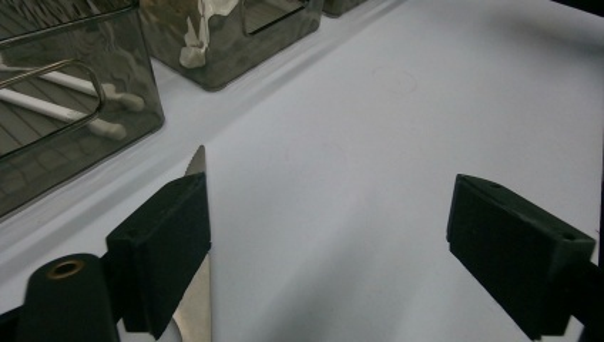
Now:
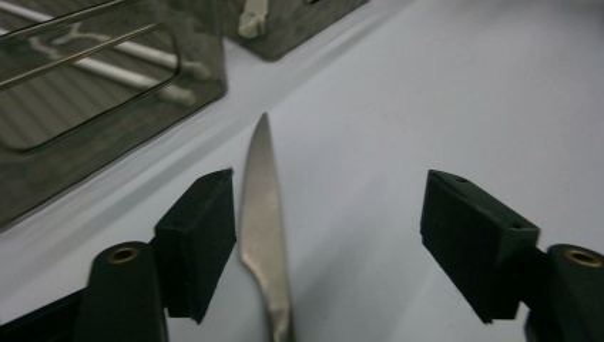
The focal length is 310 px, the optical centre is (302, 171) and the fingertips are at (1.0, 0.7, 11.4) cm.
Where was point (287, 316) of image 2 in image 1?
out of view
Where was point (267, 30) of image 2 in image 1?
[206, 61]
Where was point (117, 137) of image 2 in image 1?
[35, 176]
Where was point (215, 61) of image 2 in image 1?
[149, 93]
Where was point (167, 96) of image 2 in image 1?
[95, 129]
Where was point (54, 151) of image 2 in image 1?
out of view
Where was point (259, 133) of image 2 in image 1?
[195, 165]
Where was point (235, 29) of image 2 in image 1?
[177, 59]
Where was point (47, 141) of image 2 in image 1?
out of view
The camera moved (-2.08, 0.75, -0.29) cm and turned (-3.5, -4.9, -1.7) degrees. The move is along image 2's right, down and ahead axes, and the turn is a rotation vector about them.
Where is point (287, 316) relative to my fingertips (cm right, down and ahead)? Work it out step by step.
Match in image 1: out of view, so can't triangulate
Estimated depth ≈ 13.4 cm
Right of the camera = (x - centre x) * depth / focal length = (287 - 302) * 13.4 / 310 = -0.6 cm
Down from the camera = (y - centre y) * depth / focal length = (316 - 171) * 13.4 / 310 = 6.3 cm
From the fingertips = (right, down, depth) - fingertips = (-0.6, 6.3, 13.4) - (1.0, 0.7, 11.4) = (-1.6, 5.6, 2.0) cm
Between the fingers? no
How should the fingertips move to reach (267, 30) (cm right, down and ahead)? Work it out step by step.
Match in image 1: (206, 61)
Lens distortion: small
Without the rotation = (206, 61) rotated by (3.5, 4.9, 1.7) degrees = (236, 39)
Shift in x = 236 - 267 = -31 px
Pixels from centre = 236 - 302 = -66 px
Depth = (focal length * move right - pixels from centre * move ahead) / shift = (310 * (-2.08) - (-66) * (-0.29)) / (-31) = (-644.8 - 19.14) / (-31) = -663.94 / (-31) = 21.4 cm
Right of the camera = (x - centre x) * depth / focal length = (267 - 302) * 21.4 / 310 = -2.4 cm
Down from the camera = (y - centre y) * depth / focal length = (30 - 171) * 21.4 / 310 = -9.7 cm
From the fingertips = (right, down, depth) - fingertips = (-2.4, -9.7, 21.4) - (1.0, 0.7, 11.4) = (-3.4, -10.4, 10.0) cm
Between the fingers? no
